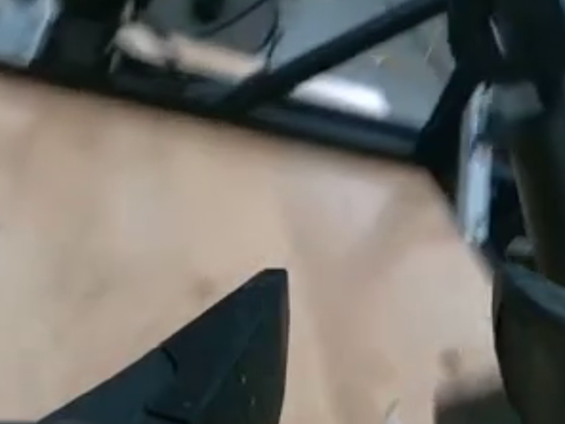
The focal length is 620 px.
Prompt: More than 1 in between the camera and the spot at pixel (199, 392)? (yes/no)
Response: Yes.

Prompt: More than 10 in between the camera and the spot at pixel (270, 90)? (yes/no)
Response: Yes.

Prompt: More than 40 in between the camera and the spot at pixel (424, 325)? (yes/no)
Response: No.

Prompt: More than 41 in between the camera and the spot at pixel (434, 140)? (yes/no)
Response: No.

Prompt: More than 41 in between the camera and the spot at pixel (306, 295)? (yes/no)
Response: No.

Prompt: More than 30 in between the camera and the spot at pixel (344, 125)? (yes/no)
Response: No.

